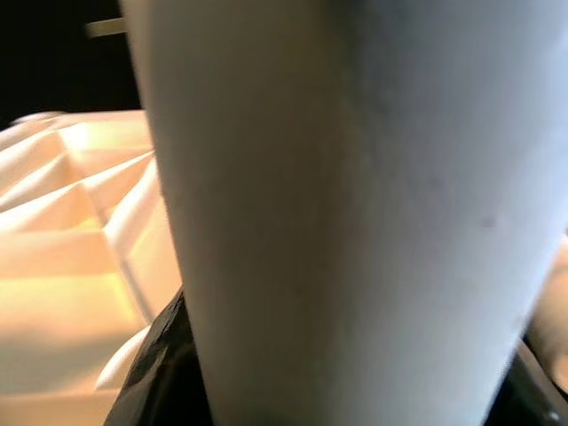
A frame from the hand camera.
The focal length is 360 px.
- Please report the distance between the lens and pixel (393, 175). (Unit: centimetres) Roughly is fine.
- 5 centimetres
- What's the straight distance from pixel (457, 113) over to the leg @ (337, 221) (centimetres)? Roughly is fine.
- 2 centimetres
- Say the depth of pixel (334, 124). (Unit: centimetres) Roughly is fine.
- 4 centimetres
